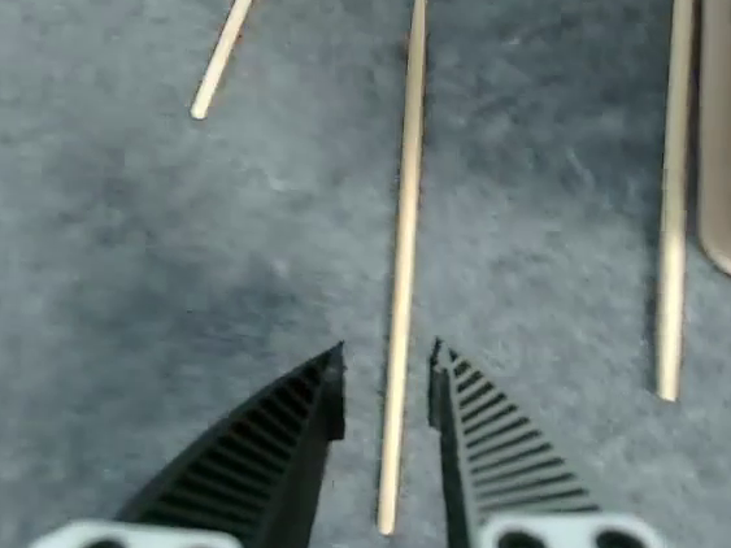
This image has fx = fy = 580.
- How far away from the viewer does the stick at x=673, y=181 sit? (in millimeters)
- In camera coordinates, the stick at x=673, y=181 has a depth of 186 mm.
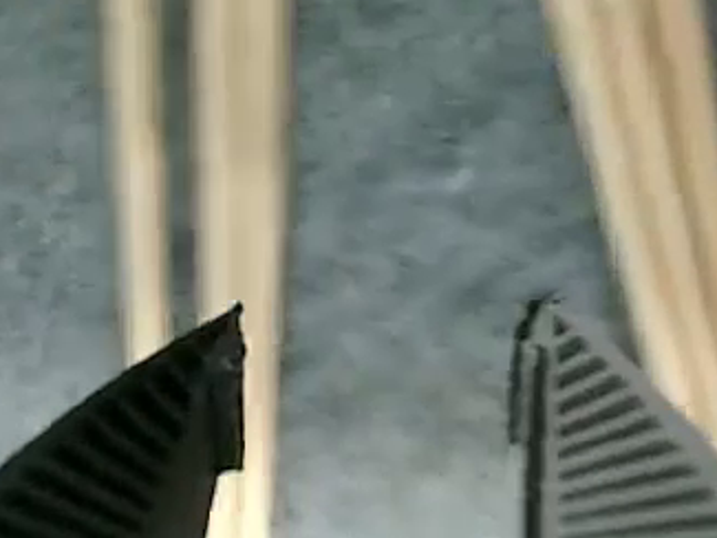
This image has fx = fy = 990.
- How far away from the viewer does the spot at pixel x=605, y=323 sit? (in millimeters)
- In camera coordinates, the spot at pixel x=605, y=323 has a depth of 156 mm.
